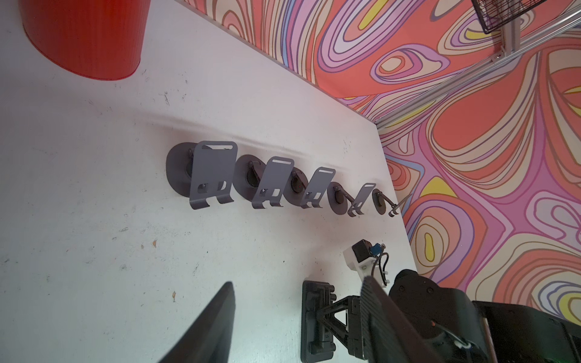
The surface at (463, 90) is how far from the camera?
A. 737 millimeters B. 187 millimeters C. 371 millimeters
A. 737 millimeters
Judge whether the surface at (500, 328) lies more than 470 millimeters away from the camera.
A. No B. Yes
A. No
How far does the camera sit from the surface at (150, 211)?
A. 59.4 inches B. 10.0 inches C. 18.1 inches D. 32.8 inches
B. 10.0 inches
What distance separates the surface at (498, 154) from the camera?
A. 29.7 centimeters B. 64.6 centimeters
B. 64.6 centimeters
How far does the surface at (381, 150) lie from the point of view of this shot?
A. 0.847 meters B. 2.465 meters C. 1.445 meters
A. 0.847 meters
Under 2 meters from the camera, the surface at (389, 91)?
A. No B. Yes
B. Yes
